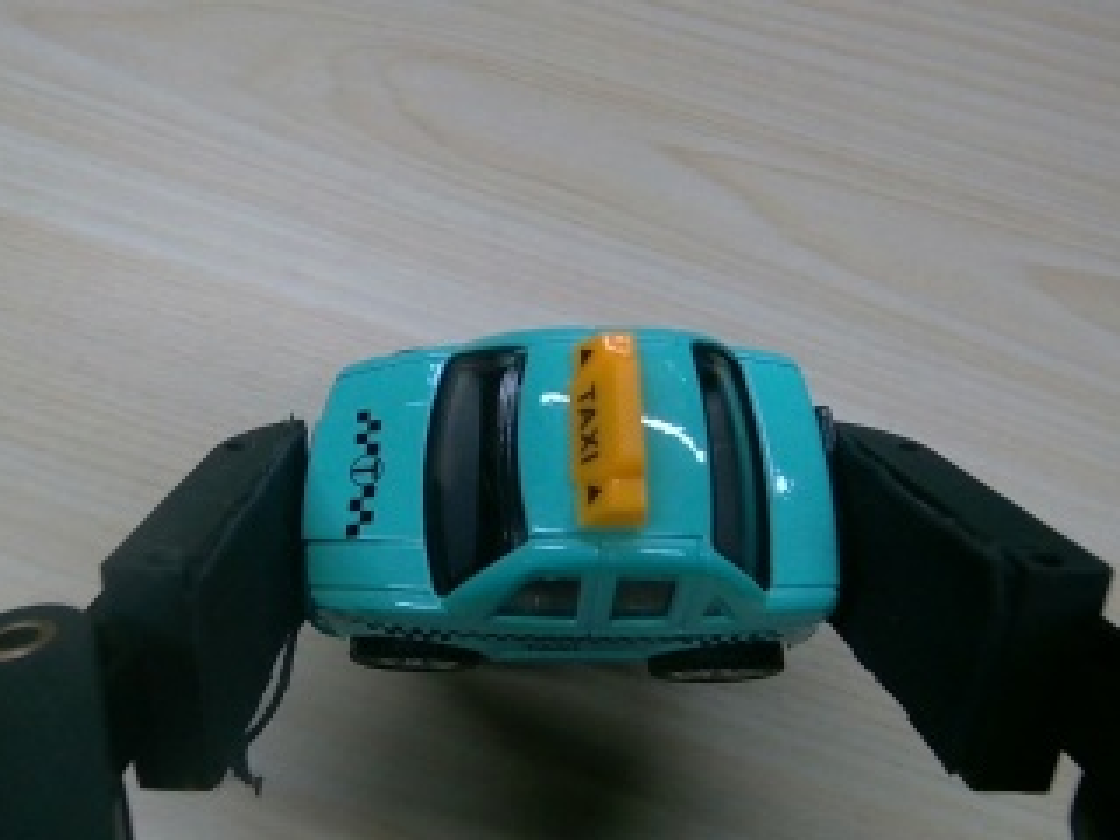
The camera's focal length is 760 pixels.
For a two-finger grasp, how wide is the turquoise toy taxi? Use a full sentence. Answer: The width across the turquoise toy taxi works out to 3.4 cm.
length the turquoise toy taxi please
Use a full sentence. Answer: End to end, the turquoise toy taxi spans about 5.5 cm.
